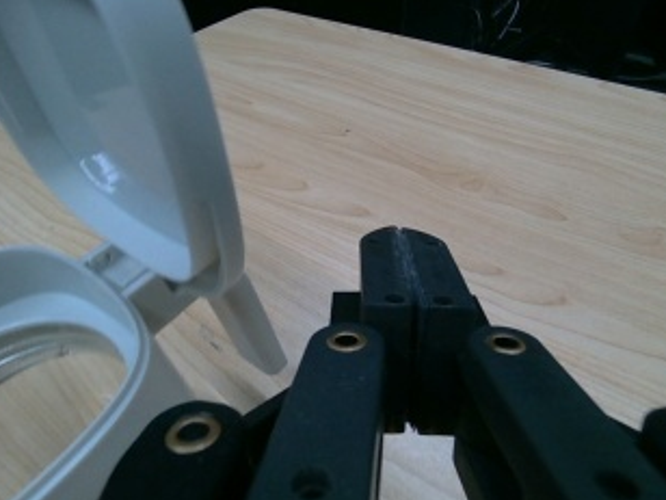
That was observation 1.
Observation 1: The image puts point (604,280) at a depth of 23.0cm.
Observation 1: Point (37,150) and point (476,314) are 17.3cm apart.
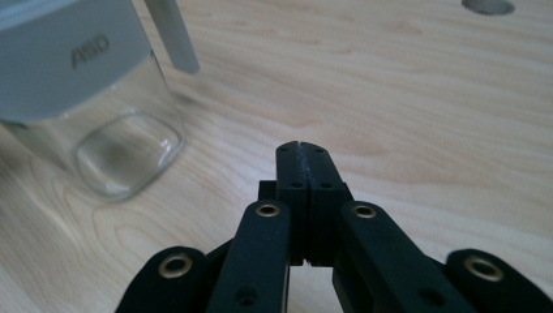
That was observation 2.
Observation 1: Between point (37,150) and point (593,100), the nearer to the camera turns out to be point (37,150).
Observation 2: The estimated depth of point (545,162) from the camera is 17.1cm.
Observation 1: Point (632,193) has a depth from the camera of 27.4cm.
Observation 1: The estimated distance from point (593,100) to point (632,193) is 11.6cm.
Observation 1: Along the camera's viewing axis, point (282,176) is 32.1cm out.
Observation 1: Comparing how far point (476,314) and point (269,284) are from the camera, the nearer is point (476,314).
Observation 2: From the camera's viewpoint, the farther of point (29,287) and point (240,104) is point (240,104).
